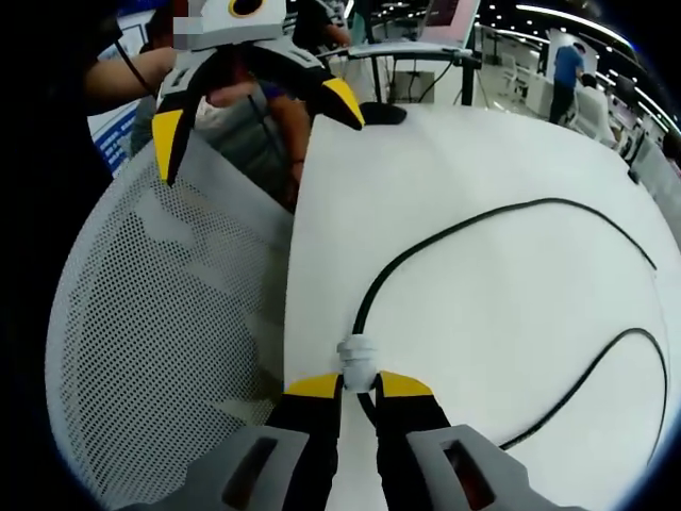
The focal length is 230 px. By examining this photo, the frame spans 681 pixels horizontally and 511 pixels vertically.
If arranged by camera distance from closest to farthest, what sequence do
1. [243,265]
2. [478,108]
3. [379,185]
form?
[243,265] < [379,185] < [478,108]

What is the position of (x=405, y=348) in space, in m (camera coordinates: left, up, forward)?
(-0.041, -0.062, 0.155)

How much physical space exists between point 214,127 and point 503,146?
59.5 cm

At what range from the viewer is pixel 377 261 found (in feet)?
0.650

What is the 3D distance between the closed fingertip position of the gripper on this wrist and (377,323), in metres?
0.049

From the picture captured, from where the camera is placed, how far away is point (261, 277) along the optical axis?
8.62 inches

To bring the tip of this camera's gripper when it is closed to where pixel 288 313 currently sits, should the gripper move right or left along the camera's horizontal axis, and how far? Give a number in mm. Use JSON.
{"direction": "left", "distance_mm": 56}

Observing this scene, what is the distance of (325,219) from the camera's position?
0.770 ft

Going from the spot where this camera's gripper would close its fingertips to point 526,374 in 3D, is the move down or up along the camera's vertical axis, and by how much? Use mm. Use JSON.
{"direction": "down", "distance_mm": 26}

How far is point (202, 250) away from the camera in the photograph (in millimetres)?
171

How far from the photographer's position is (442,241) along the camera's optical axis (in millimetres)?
200

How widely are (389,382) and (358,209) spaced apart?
18.2 centimetres

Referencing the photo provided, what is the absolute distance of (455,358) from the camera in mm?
144

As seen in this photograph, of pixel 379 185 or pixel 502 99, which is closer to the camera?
pixel 379 185

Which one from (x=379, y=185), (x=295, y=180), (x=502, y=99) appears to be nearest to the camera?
(x=379, y=185)

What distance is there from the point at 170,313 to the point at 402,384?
17.2 cm

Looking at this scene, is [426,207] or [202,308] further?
[426,207]

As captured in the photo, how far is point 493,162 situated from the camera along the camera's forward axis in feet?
0.848

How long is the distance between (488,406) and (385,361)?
9.0 cm

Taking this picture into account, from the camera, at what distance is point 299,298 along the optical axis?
0.189 m

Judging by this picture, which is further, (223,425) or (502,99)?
(502,99)

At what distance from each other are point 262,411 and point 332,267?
0.486 feet

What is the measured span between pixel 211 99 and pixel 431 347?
0.277 meters

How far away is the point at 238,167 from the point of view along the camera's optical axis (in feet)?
1.585

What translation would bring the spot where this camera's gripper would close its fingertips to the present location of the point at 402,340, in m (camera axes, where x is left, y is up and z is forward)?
(-0.035, 0.005, 0.033)

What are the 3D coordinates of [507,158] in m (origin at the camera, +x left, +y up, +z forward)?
(-0.247, 0.168, 0.263)

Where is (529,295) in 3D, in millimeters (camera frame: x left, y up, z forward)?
(-162, -28, 156)
